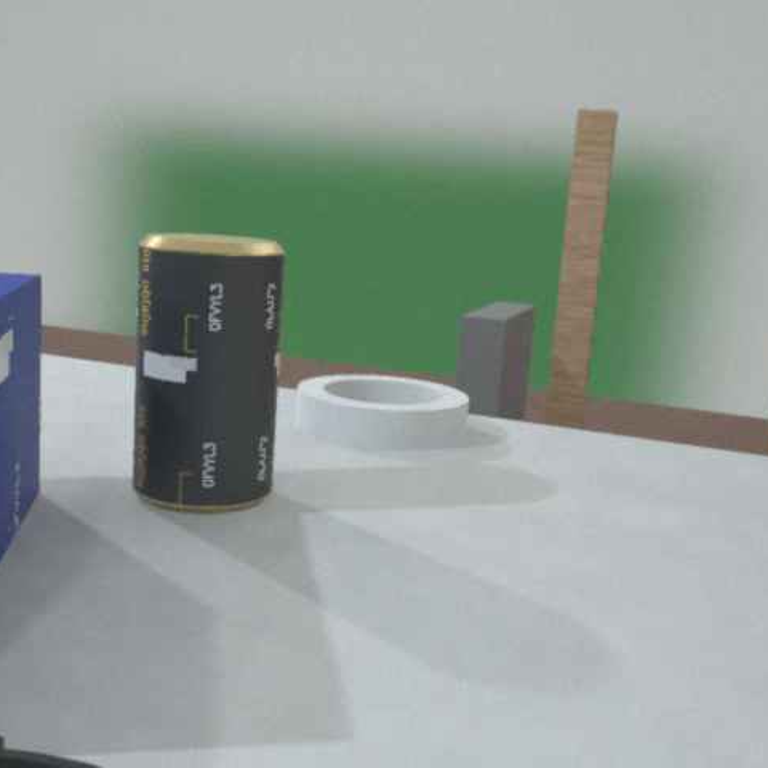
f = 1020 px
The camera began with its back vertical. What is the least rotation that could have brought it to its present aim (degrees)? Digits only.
11
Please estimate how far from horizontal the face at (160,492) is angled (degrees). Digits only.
90
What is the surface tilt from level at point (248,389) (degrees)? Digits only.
90
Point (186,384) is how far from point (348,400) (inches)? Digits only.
7.0
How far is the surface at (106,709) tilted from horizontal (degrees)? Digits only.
0
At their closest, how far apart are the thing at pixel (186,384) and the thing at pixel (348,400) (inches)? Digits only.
3.8
